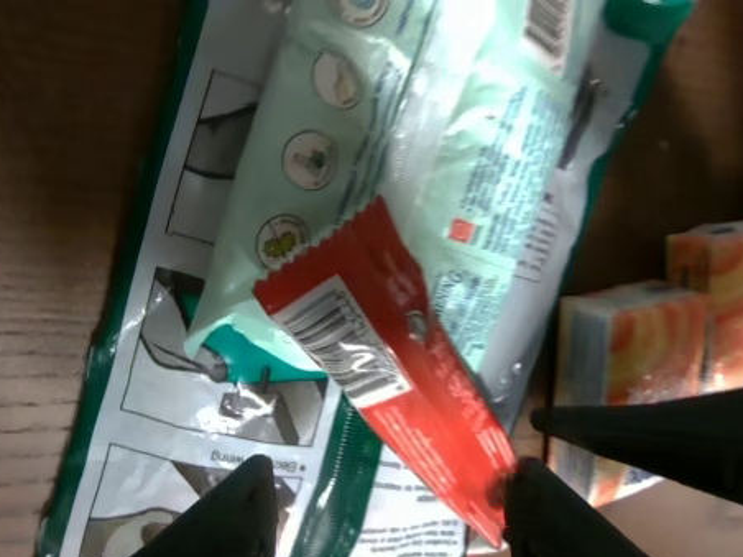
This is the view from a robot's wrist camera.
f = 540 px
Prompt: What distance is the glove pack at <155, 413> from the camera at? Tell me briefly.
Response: Close to 13 centimeters.

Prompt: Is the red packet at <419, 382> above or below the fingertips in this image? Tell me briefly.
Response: The red packet at <419, 382> appears above the fingertips in the image.

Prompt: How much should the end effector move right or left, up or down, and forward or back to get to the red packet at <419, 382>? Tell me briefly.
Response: About 1 centimeter to the right, 0 centimeters up and 3 centimeters forward.

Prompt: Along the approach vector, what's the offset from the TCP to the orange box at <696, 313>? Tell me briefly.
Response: Around 9 centimeters to go.

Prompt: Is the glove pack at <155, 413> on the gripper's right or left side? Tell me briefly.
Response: Left, as far as I can tell.

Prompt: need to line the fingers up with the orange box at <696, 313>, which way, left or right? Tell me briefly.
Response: I'd say right.

